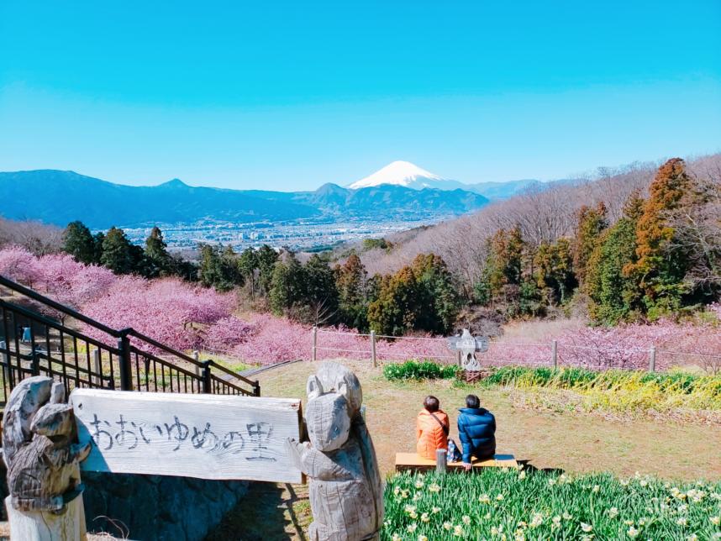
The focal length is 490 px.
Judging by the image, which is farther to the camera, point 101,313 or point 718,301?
point 718,301

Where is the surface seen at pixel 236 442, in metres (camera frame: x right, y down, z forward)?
(-0.62, 0.85, 2.43)

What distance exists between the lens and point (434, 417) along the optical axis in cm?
569

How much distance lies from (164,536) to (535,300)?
29424mm

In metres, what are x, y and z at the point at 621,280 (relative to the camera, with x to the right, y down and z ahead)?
(12.70, 0.47, 23.73)

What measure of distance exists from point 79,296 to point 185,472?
23952mm

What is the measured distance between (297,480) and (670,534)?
3209mm

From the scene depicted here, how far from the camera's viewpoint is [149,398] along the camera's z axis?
2.54 metres

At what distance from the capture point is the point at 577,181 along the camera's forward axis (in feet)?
195

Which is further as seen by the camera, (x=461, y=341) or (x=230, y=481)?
(x=461, y=341)

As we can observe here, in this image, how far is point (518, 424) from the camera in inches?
330

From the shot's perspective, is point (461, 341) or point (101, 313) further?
point (101, 313)

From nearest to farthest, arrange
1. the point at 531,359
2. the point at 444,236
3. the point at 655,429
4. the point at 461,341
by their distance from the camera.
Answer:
the point at 655,429 < the point at 461,341 < the point at 531,359 < the point at 444,236

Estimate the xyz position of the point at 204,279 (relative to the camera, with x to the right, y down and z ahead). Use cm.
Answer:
(-985, 56, 3081)

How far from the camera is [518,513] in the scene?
13.3ft

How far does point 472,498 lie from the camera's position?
437cm

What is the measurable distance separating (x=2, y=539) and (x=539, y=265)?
3042cm

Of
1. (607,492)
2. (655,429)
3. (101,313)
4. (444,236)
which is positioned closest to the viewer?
(607,492)

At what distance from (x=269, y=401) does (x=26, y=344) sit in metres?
10.5

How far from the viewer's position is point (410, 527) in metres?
3.89

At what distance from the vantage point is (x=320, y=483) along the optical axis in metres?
2.24

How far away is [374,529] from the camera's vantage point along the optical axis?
232 cm

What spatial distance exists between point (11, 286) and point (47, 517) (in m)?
1.73
